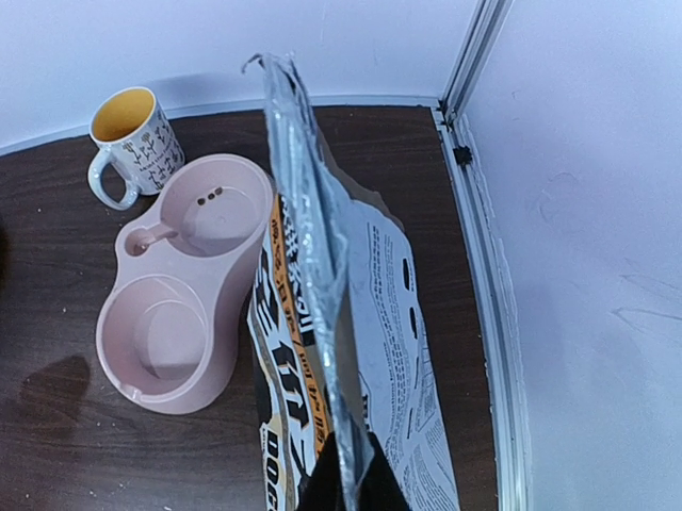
estimated depth of the spot at [617, 110] = 23 cm
estimated depth of the spot at [85, 67] = 38 cm
estimated depth of the spot at [123, 479] = 30 cm
estimated depth of the spot at [165, 250] = 35 cm
estimated depth of the spot at [579, 72] = 26 cm
estimated depth of the spot at [273, 23] = 39 cm
